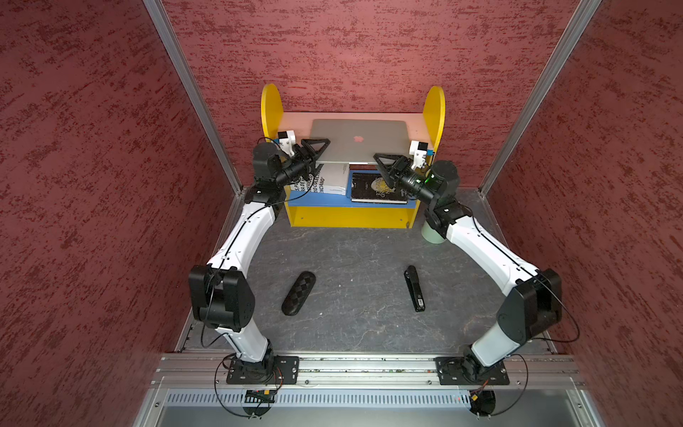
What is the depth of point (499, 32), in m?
0.768
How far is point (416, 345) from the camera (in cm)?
80.4
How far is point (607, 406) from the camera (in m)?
0.675
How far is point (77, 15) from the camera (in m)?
0.527
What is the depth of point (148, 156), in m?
0.719
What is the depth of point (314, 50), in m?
0.803
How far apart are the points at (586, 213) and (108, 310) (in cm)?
126.8
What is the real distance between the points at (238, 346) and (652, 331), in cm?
92.3
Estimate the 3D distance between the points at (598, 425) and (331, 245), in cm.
92.5
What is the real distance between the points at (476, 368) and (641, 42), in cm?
87.0
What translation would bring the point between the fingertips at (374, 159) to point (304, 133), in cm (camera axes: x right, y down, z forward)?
-21.2, -10.1, 9.7
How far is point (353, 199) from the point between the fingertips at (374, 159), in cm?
28.3
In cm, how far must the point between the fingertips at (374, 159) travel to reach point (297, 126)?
30.5
